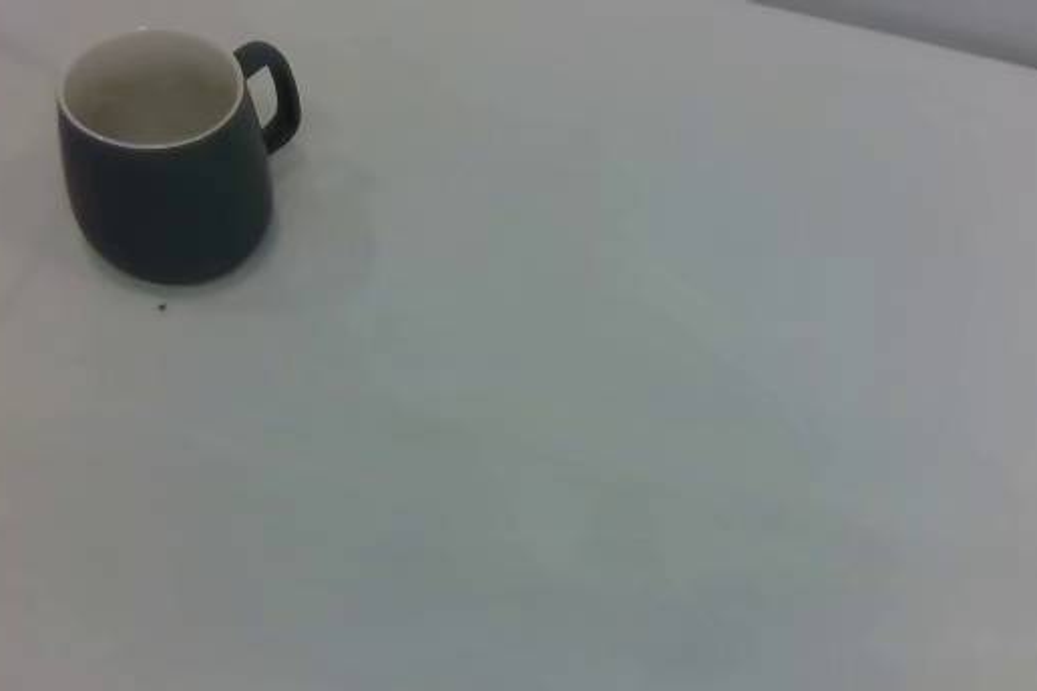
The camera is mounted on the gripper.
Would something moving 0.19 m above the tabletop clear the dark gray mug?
Yes
